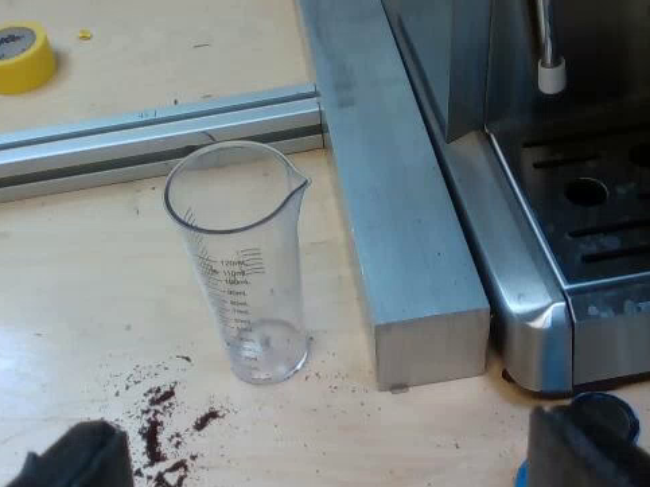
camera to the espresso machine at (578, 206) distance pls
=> Maybe 15.0 inches.
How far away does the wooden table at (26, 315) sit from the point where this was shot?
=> The camera is 17.3 inches from the wooden table at (26, 315).
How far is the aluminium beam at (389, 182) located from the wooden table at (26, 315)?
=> 8.2 inches
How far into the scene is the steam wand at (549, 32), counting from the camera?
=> I'd say 15.1 inches.
